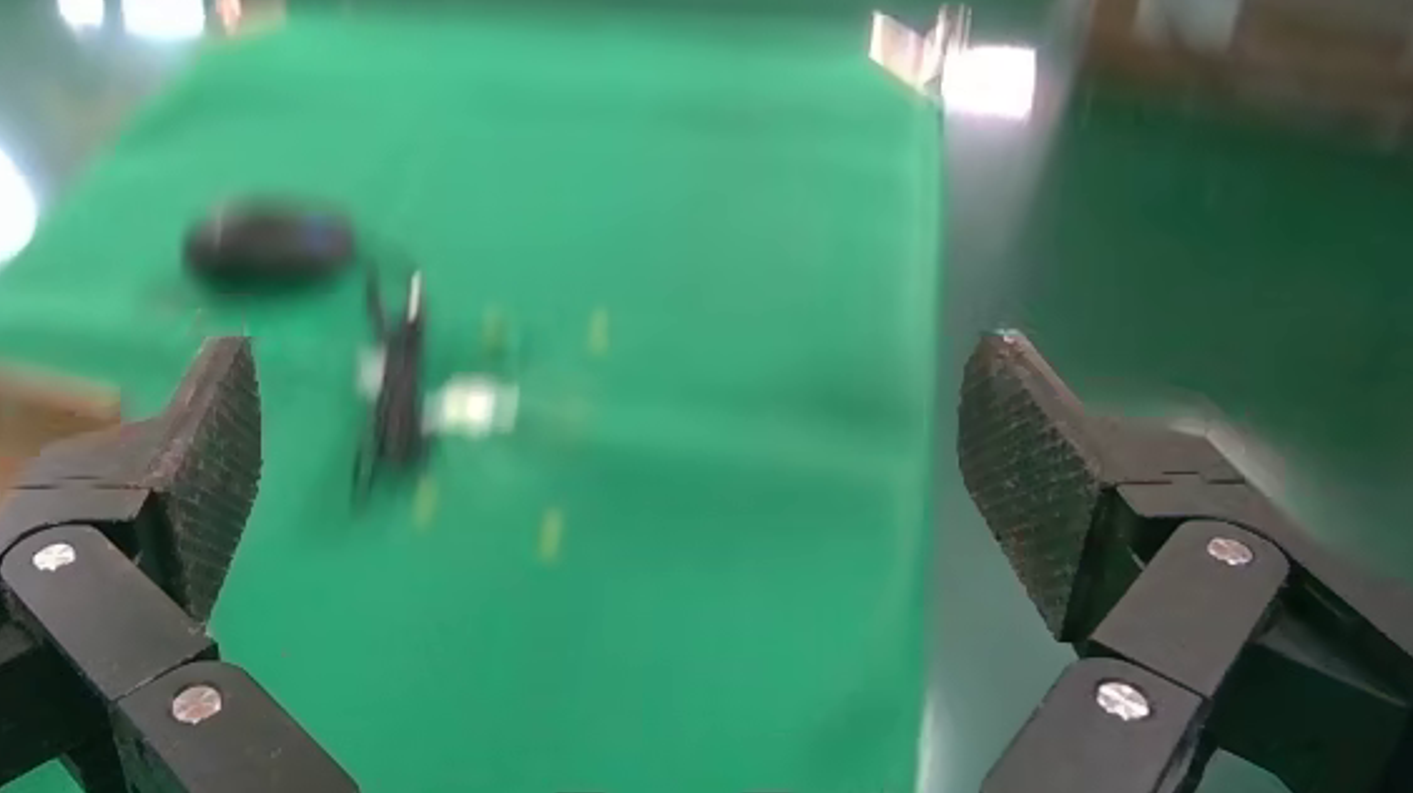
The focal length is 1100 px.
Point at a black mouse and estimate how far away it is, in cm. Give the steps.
Pixel: (257, 244)
Edge pixels: (186, 243), (355, 243)
Size in pixels = 355 - 186 = 169 px
True size: about 10.8 cm
Depth = focal length * true size / size in pixels = 1100 * 10.8 / 169 = 70.3 cm
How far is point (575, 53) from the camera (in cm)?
84.4
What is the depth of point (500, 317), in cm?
64.3
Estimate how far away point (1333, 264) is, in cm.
163.5
